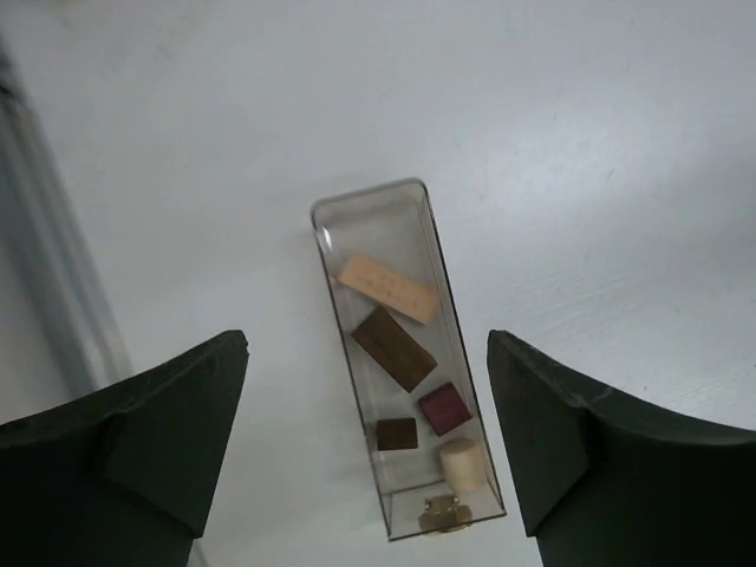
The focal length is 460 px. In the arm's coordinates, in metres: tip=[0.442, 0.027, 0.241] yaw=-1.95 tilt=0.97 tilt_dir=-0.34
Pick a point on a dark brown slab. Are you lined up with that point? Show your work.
Dark brown slab: pixel (396, 349)
Spot straight below the gripper: (390, 332)
Gap right in the image ≈ 0.004 m
Gap up in the image ≈ -0.012 m
Image right, in the arm's axes = (cos(yaw), sin(yaw)) = (cos(-1.95), sin(-1.95)) = (-0.370, -0.929)
Image up, in the arm's axes = (-sin(yaw), cos(yaw)) = (0.929, -0.370)
Move = gap right × image right + gap up × image up = 0.004 × (-0.370, -0.929) + (-0.012) × (0.929, -0.370) = (-0.013, 0.001) m
Goal = tip + move = (0.442, 0.027) + (-0.013, 0.001) = (0.429, 0.028) m
Length of the move = √((-0.013)² + 0.001²) = 0.013 m
Lined up (within 0.02 m)? 0.013 < 0.02, so yes
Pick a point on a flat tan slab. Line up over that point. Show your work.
Flat tan slab: pixel (385, 286)
Spot straight below the gripper: (390, 332)
Gap right in the image ≈ -0.004 m
Gap up in the image ≈ 0.035 m
Image right, in the arm's axes = (cos(yaw), sin(yaw)) = (cos(-1.95), sin(-1.95)) = (-0.370, -0.929)
Image up, in the arm's axes = (-sin(yaw), cos(yaw)) = (0.929, -0.370)
Move = gap right × image right + gap up × image up = -0.004 × (-0.370, -0.929) + 0.035 × (0.929, -0.370) = (0.034, -0.009) m
Goal = tip + move = (0.442, 0.027) + (0.034, -0.009) = (0.476, 0.018) m
Length of the move = √(0.034² + (-0.009)²) = 0.035 m
Lined up already (within 0.02 m)? 0.035 ≥ 0.02, so no
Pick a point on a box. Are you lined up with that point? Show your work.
Box: pixel (333, 223)
Spot straight below the gripper: (390, 332)
Gap right in the image ≈ -0.045 m
Gap up in the image ≈ 0.085 m
Image right, in the arm's axes = (cos(yaw), sin(yaw)) = (cos(-1.95), sin(-1.95)) = (-0.370, -0.929)
Image up, in the arm's axes = (-sin(yaw), cos(yaw)) = (0.929, -0.370)
Move = gap right × image right + gap up × image up = -0.045 × (-0.370, -0.929) + 0.085 × (0.929, -0.370) = (0.096, 0.010) m
Goal = tip + move = (0.442, 0.027) + (0.096, 0.010) = (0.538, 0.037) m
Length of the move = √(0.096² + 0.010²) = 0.097 m
Lined up (within 0.02 m)? 0.097 ≥ 0.02, so no
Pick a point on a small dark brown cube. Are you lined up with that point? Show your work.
Small dark brown cube: pixel (397, 432)
Spot straight below the gripper: (390, 332)
Gap right in the image ≈ 0.004 m
Gap up in the image ≈ -0.077 m
Image right, in the arm's axes = (cos(yaw), sin(yaw)) = (cos(-1.95), sin(-1.95)) = (-0.370, -0.929)
Image up, in the arm's axes = (-sin(yaw), cos(yaw)) = (0.929, -0.370)
Move = gap right × image right + gap up × image up = 0.004 × (-0.370, -0.929) + (-0.077) × (0.929, -0.370) = (-0.073, 0.025) m
Goal = tip + move = (0.442, 0.027) + (-0.073, 0.025) = (0.369, 0.052) m
Length of the move = √((-0.073)² + 0.025²) = 0.077 m
Lined up (within 0.02 m)? 0.077 ≥ 0.02, so no
